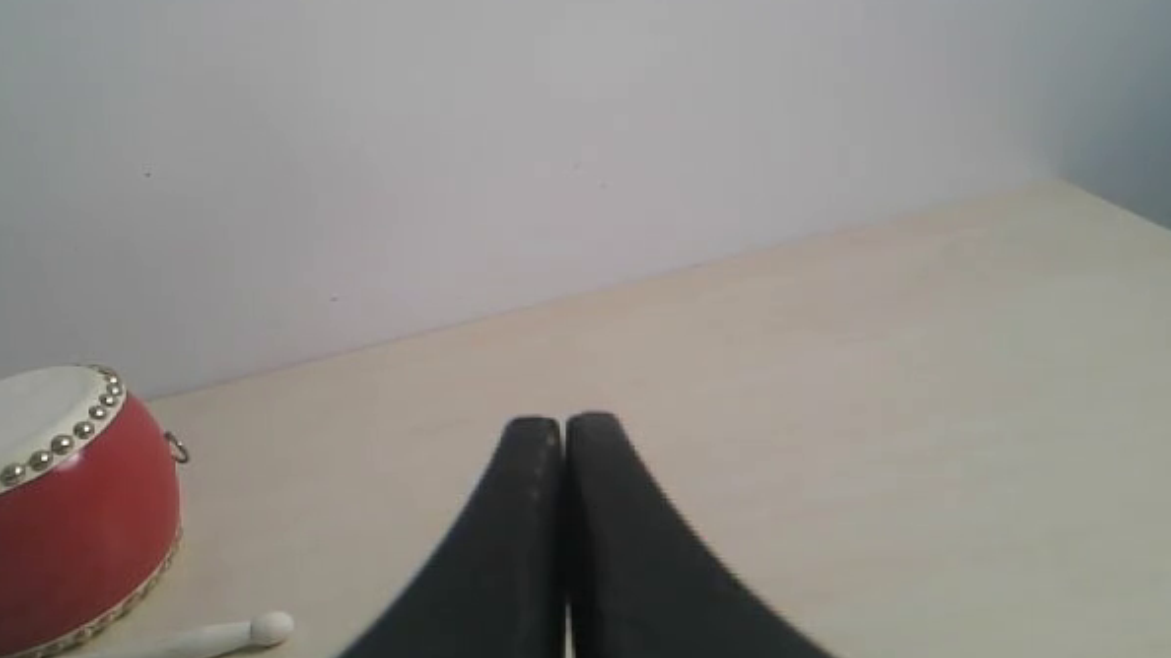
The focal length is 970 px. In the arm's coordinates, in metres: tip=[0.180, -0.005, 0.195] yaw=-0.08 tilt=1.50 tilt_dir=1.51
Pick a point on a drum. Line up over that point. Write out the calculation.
Drum: pixel (38, 513)
Going straight down, the gripper lands: below the picture
Gap right in the picture ≈ -0.266 m
Gap up in the picture ≈ 0.255 m
Picture right, in the arm's axes = (cos(yaw), sin(yaw)) = (cos(-0.08), sin(-0.08)) = (0.997, -0.080)
Picture up, in the arm's axes = (-sin(yaw), cos(yaw)) = (0.080, 0.997)
Move = gap right × picture right + gap up × picture up = -0.266 × (0.997, -0.080) + 0.255 × (0.080, 0.997) = (-0.245, 0.276) m
Goal = tip + move = (0.180, -0.005) + (-0.245, 0.276) = (-0.065, 0.271) m
Distance to move = √((-0.245)² + 0.276²) = 0.369 m
Lined up before the move (within 0.02 m)? 0.369 ≥ 0.02, so no
